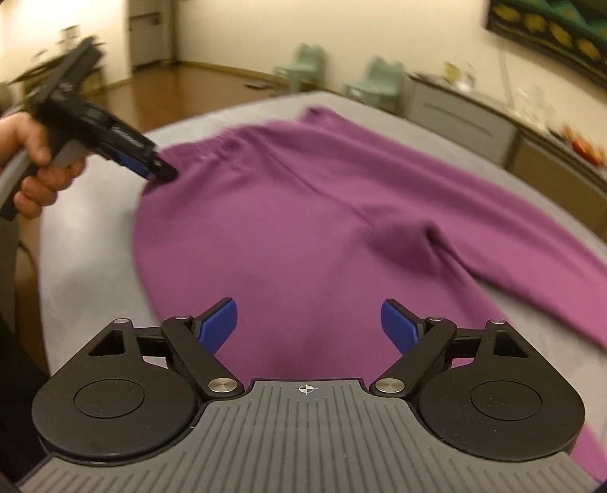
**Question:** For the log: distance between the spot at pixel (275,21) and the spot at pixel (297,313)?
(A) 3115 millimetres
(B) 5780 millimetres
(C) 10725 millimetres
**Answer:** A

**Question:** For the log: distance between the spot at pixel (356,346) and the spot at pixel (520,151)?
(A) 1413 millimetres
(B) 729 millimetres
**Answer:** A

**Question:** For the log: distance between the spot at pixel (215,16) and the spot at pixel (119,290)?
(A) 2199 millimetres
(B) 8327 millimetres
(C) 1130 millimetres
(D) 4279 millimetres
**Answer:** D

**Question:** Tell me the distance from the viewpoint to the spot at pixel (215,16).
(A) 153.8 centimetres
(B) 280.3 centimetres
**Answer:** B

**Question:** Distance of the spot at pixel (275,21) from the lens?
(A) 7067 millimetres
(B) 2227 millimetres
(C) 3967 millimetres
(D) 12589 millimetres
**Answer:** B

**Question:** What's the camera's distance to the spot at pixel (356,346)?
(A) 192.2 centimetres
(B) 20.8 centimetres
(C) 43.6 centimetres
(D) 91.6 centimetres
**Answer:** B

